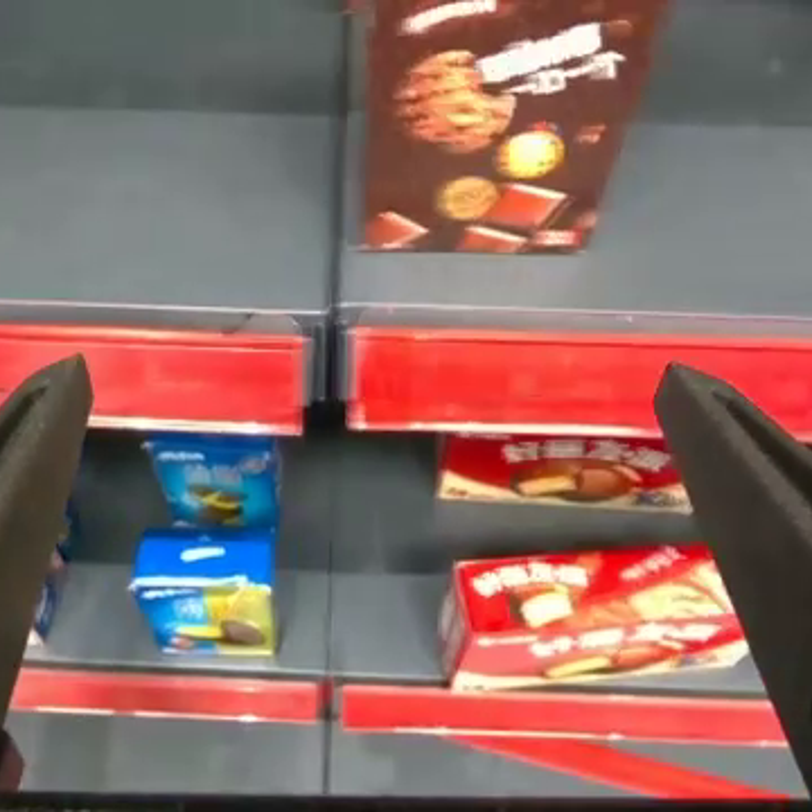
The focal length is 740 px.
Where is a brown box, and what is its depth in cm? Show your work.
Location: (506, 77)
Edge pixels: (368, 126), (625, 126)
Size in the image = 625 - 368 = 257 px
Physical size ≈ 9.5 cm
Depth = focal length * physical size / size in the image = 740 * 9.5 / 257 = 27.4 cm
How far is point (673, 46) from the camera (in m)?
0.419
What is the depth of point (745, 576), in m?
0.100
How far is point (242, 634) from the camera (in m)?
0.563
